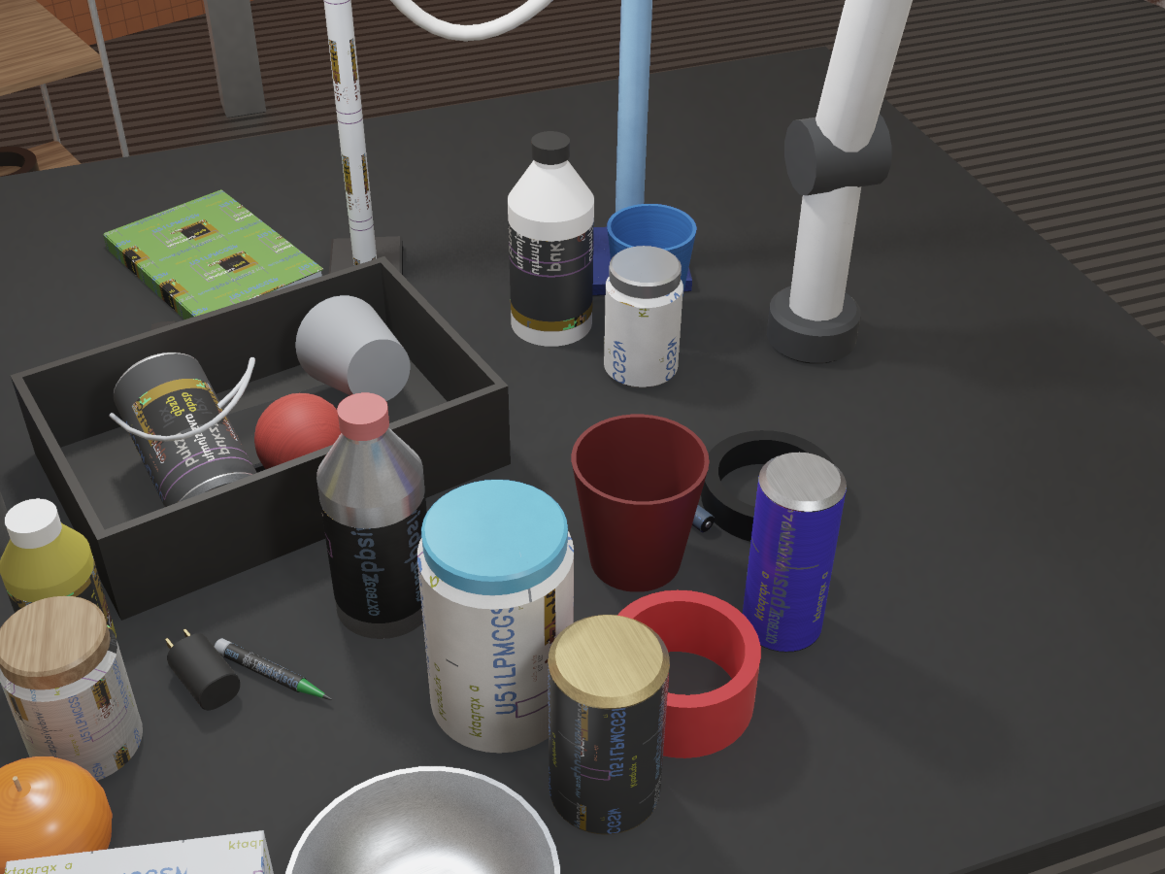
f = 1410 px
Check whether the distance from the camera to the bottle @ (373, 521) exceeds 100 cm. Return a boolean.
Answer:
false
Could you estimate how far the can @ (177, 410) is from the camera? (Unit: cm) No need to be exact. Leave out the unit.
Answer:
98
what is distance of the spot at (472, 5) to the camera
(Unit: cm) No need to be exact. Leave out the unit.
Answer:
386
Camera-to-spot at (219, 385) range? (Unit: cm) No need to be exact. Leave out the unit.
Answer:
112
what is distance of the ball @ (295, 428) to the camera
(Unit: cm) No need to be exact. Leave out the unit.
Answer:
100
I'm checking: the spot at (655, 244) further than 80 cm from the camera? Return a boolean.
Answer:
true
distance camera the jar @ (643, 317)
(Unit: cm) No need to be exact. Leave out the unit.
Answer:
109
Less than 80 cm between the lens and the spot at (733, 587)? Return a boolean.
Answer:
false
